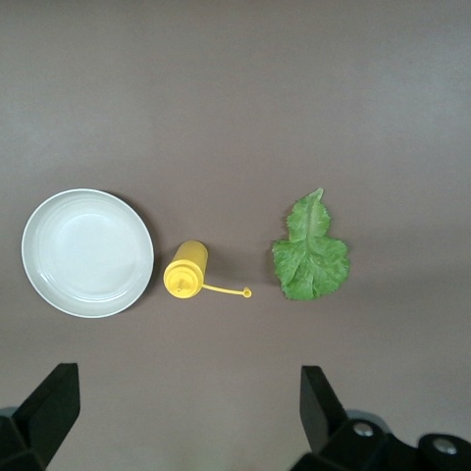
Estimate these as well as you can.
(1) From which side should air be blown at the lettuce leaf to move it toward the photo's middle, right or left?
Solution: Right.
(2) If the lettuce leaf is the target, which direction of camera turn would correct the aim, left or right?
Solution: Right.
